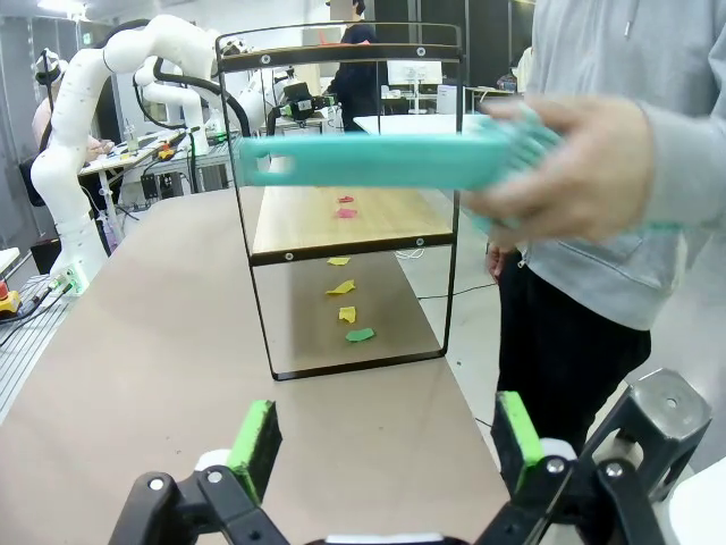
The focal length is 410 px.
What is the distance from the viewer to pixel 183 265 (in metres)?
0.73

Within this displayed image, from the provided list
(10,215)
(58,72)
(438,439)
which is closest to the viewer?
(438,439)

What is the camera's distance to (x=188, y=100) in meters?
2.20

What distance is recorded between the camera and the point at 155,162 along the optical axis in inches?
84.88

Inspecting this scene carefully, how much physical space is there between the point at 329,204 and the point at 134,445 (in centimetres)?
36.0

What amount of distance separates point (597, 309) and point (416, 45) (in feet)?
1.45

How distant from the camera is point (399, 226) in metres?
0.42

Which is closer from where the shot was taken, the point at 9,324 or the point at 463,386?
the point at 9,324

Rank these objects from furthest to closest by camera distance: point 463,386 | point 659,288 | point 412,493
point 463,386
point 659,288
point 412,493

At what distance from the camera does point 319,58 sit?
30.2 cm

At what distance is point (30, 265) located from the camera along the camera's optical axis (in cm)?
286.8

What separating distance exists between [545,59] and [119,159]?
96.80 inches

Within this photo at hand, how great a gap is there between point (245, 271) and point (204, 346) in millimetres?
201

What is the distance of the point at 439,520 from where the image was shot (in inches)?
11.82

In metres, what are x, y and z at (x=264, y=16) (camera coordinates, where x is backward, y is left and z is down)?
(-4.890, 1.367, -3.774)

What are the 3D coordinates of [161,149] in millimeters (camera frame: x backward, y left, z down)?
(-2318, 1272, -843)

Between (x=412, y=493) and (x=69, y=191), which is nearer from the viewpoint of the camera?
(x=412, y=493)

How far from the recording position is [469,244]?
2.70 metres

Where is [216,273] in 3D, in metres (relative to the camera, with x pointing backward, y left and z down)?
(-0.692, 0.255, -0.014)

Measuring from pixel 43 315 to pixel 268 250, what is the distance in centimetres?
87.5

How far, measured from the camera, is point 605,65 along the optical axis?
38.0 cm

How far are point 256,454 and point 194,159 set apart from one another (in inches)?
94.46
